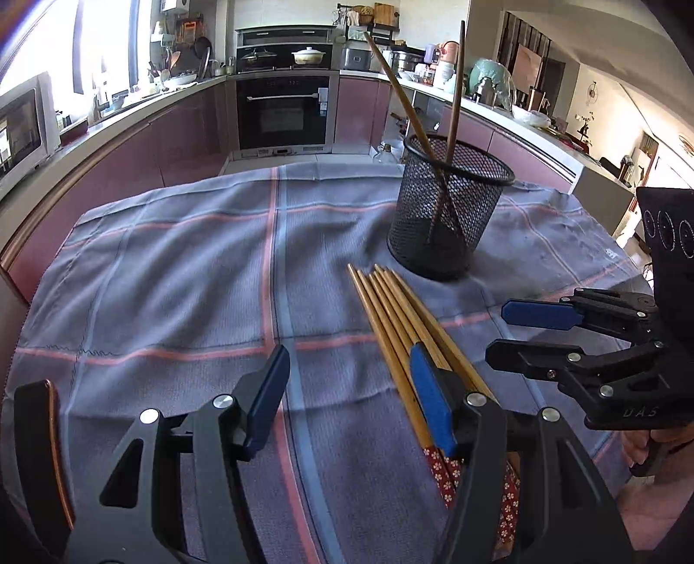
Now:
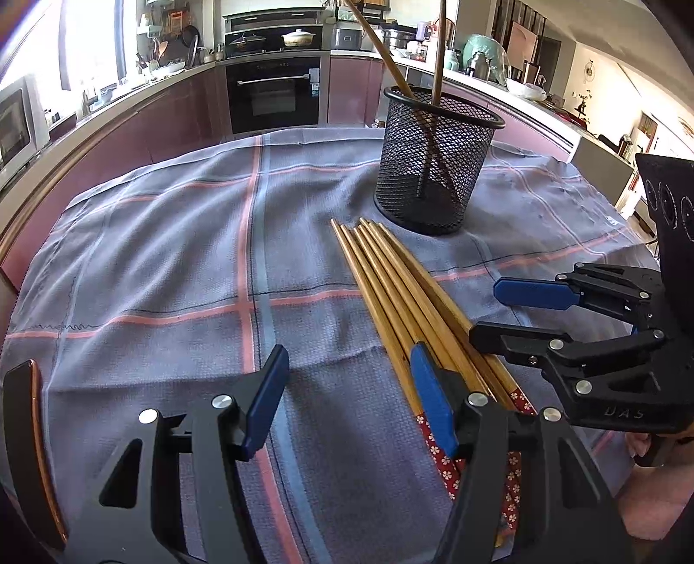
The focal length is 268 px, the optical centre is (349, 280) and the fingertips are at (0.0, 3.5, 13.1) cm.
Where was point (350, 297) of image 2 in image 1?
[367, 342]
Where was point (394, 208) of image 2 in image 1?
[406, 254]
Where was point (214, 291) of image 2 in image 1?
[240, 331]
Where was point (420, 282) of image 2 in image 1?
[428, 328]
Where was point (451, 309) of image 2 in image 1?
[456, 354]
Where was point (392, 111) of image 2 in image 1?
[410, 163]
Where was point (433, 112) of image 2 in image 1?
[451, 170]
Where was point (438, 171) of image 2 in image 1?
[449, 218]
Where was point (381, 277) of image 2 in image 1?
[394, 322]
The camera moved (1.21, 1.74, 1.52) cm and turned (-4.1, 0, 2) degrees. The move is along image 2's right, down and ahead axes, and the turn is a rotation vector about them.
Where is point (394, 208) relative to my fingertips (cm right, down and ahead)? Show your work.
Same point in image 1: (406, 254)
Lens distortion: too large to triangulate
Depth by eye ≈ 19.5 cm
Right of the camera ≈ 3.4 cm
Down from the camera ≈ -5.4 cm
Offset = (right, down, depth) - fingertips = (3.4, -5.4, 19.5) - (0.0, 3.5, 13.1) = (3.4, -8.9, 6.4) cm
Would closing now pinch that exact spot? no
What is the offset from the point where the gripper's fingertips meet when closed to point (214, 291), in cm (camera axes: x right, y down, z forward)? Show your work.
Same point in image 1: (240, 331)
Lens distortion: too large to triangulate
Depth by eye ≈ 14.3 cm
Right of the camera ≈ -8.0 cm
Down from the camera ≈ 0.6 cm
Offset = (right, down, depth) - fingertips = (-8.0, 0.6, 14.3) - (0.0, 3.5, 13.1) = (-8.0, -2.9, 1.2) cm
Would closing now pinch that exact spot? no
